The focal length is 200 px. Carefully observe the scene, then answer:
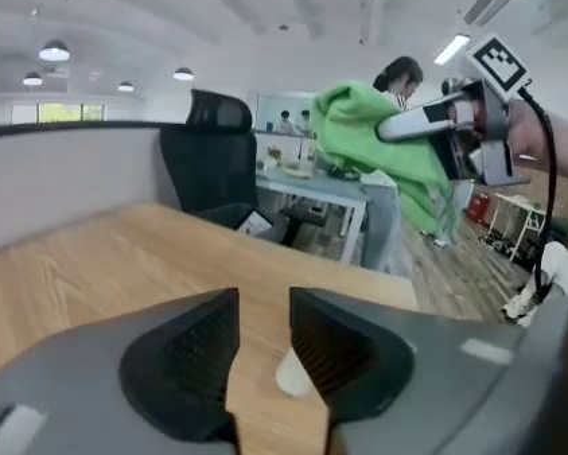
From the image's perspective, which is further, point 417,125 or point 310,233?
point 310,233

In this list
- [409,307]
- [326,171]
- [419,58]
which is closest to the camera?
[409,307]

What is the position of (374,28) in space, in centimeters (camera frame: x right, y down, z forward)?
(191.0, -377.1, 268.4)

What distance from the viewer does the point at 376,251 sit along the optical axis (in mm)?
1157

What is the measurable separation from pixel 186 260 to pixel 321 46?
18.166ft

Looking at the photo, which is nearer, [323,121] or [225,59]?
[323,121]

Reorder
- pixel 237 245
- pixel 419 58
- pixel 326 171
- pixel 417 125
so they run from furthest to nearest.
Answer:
pixel 419 58 > pixel 326 171 > pixel 237 245 > pixel 417 125

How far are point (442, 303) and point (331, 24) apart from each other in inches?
208.72

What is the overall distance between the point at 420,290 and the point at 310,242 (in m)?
1.153

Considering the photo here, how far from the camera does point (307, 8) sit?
2579 mm

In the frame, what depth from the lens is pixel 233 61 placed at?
425.3 centimetres

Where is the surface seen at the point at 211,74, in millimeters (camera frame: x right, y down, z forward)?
(-2017, -4317, 4534)

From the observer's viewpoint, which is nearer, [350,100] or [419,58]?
[350,100]

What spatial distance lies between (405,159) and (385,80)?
107.8 centimetres

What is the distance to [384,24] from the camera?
2.620 meters

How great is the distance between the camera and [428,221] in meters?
0.218

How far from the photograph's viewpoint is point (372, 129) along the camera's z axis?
0.652 feet

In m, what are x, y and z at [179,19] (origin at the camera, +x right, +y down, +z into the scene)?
(-2.267, -4.554, 2.708)

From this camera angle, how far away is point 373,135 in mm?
199

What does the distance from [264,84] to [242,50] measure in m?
1.163

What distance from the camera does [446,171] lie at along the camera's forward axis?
189 millimetres

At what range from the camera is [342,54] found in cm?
364.2

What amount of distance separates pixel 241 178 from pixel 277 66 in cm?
495.3
